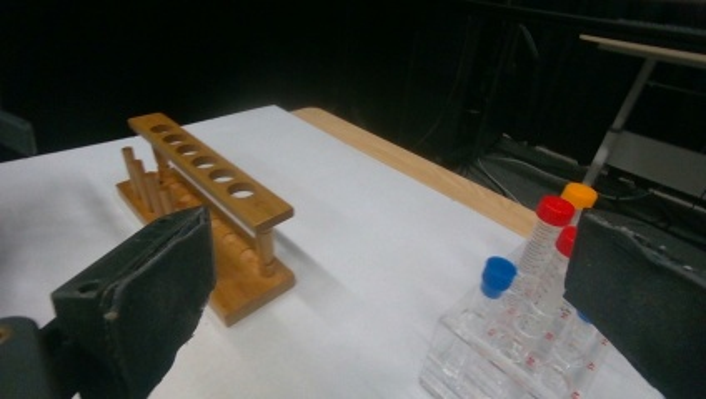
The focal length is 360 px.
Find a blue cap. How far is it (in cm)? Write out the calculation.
Location: (502, 270)
Edge pixels: (487, 294), (504, 260)
Size in pixels = √((504 - 487)² + (294 - 260)²) = 38 px
Physical size ≈ 2.1 cm
Depth = focal length · physical size / size in pixels = 360 · 2.1 / 38 = 19.9 cm
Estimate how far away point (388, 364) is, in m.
0.267
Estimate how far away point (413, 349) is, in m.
0.279
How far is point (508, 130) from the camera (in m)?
2.170
